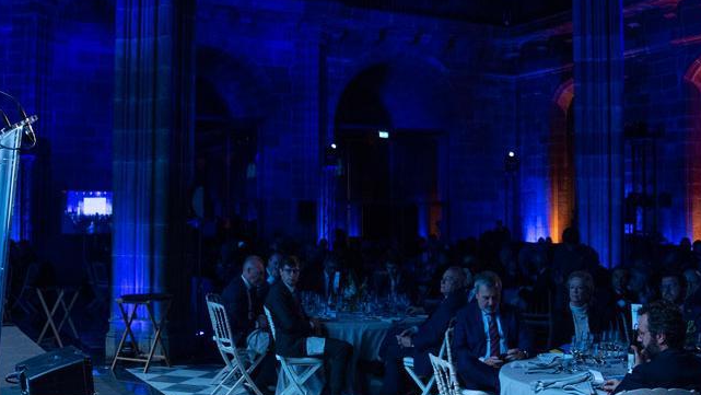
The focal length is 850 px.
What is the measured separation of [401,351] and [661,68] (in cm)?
1389

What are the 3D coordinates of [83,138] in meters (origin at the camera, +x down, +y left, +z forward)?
(-1.33, 6.01, 18.90)

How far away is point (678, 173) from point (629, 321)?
11423mm

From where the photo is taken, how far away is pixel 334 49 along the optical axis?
862 inches

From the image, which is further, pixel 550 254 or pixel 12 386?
pixel 550 254

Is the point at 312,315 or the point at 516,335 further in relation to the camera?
the point at 312,315

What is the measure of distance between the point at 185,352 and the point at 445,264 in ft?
12.5

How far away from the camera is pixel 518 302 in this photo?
9.58 metres

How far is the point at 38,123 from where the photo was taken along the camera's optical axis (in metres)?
17.6

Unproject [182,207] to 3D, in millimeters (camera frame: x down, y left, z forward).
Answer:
(127, 2167, 10823)

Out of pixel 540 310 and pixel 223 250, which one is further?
pixel 223 250

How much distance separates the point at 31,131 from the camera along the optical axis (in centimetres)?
298

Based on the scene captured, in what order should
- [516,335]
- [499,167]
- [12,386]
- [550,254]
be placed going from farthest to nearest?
[499,167]
[550,254]
[516,335]
[12,386]

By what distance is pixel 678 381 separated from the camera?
4.58 meters

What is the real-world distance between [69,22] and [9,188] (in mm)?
17026

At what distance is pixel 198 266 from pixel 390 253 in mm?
3390

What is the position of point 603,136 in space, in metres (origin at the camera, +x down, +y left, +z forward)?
(-0.98, -4.03, 13.75)

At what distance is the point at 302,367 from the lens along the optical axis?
8468 millimetres

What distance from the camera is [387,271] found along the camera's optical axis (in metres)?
11.7

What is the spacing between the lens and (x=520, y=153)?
24.0 metres

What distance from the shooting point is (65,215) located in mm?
18366

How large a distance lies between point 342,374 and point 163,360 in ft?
9.95

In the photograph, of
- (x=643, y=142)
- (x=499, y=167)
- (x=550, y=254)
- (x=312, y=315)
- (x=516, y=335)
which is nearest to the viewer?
(x=516, y=335)
